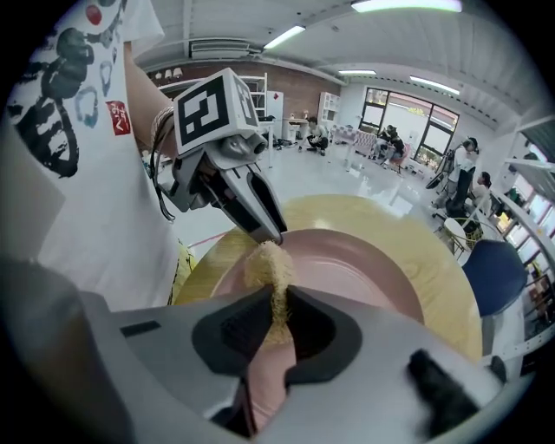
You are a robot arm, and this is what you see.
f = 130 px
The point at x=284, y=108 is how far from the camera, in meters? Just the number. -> 3.653
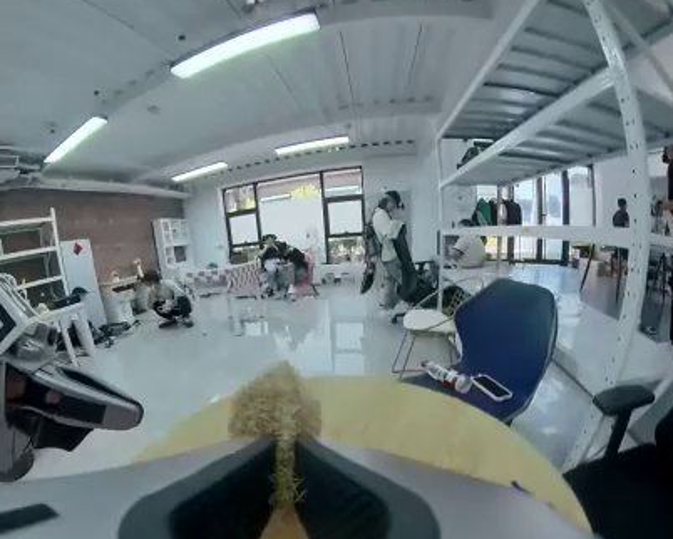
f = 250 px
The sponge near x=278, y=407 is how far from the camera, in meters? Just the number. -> 0.104
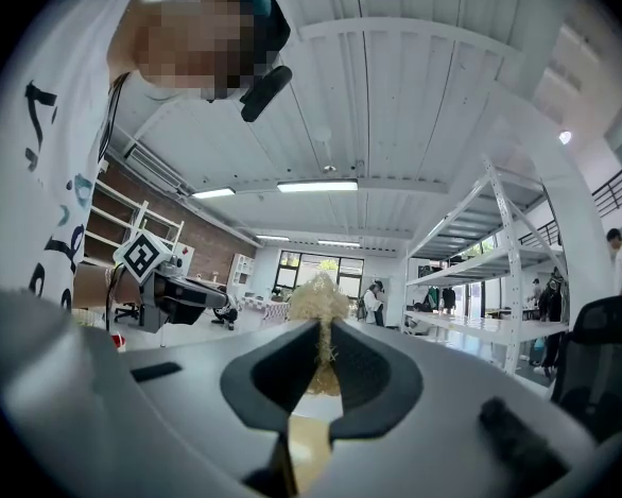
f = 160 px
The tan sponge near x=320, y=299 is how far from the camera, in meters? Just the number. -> 0.118
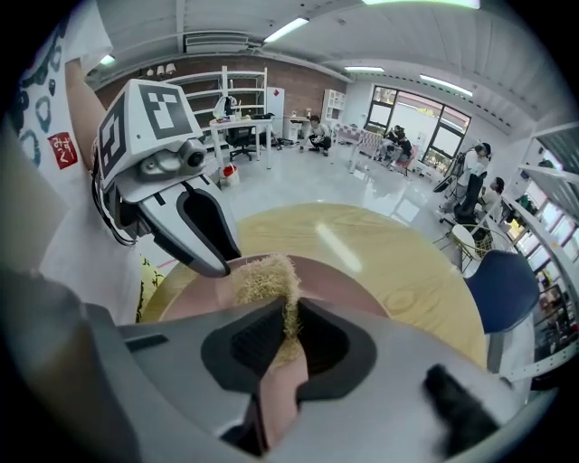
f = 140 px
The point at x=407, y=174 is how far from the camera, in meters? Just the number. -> 3.159
